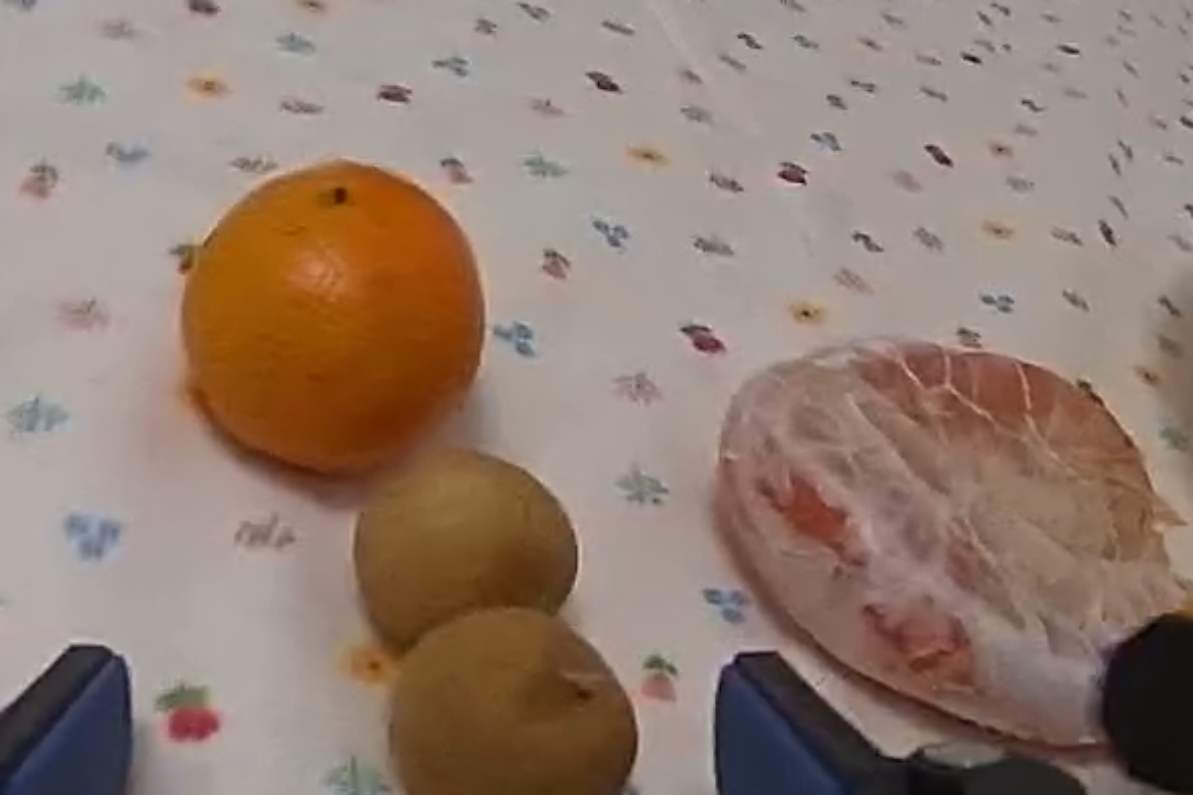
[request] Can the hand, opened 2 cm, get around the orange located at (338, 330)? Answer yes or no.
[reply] no
